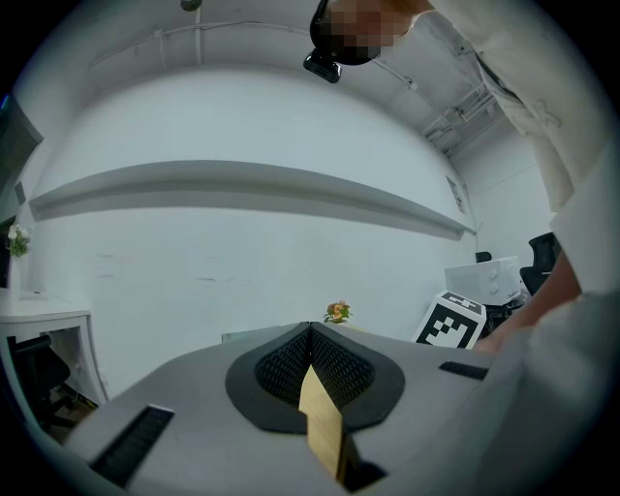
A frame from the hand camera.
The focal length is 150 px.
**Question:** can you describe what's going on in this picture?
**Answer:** it's a fisheye view over a grey gripper with black textured jaws, looking across a room with plain white walls. a person in a light top leans in from the right, wearing something black on their head, with their face blurred out. there are also some flowers, a white desk on the left and a box with a black and white marker pattern on the right.

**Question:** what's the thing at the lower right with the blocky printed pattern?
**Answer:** a white box with black square markers

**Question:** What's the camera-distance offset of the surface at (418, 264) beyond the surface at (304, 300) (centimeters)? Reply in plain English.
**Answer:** Around 33.9 centimeters deeper.

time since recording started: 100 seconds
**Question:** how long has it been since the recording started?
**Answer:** 100 seconds

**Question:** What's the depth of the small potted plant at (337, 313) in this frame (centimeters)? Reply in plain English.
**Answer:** Its depth is about 56.1 centimeters.

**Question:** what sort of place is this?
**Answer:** an indoor room with white walls, maybe an office or lab

